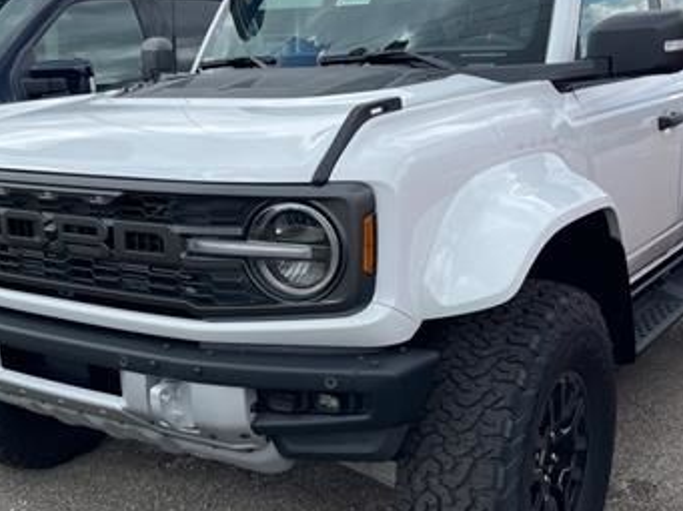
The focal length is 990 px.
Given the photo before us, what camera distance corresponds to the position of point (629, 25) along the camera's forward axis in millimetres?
2922

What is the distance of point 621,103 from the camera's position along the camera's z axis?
3.43 meters

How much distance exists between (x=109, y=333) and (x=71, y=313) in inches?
4.6

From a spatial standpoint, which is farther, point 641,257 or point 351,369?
point 641,257

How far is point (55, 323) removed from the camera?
257cm

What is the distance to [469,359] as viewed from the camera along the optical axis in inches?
95.3

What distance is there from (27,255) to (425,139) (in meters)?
1.08

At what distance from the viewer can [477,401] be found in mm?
2380

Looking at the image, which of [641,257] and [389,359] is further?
[641,257]

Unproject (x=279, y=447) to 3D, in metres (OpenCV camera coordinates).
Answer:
(-0.15, 0.45, 2.33)

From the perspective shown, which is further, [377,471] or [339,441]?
[377,471]

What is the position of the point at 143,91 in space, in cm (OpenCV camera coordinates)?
(-65, -54, 321)

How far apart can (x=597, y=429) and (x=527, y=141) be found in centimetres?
84

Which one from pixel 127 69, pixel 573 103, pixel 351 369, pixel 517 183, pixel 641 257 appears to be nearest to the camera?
pixel 351 369

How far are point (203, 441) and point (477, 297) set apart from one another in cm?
75

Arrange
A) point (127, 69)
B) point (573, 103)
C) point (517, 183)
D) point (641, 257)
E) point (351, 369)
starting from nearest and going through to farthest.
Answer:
point (351, 369) → point (517, 183) → point (573, 103) → point (641, 257) → point (127, 69)

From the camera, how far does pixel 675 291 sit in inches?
162

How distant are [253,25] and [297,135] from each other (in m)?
1.80

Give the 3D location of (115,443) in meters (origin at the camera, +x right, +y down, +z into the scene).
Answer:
(-0.89, 0.75, 3.85)

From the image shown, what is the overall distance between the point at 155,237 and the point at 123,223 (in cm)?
10

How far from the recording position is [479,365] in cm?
241

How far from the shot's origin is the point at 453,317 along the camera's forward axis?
2.46 metres

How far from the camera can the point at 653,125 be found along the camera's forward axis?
3.67 meters
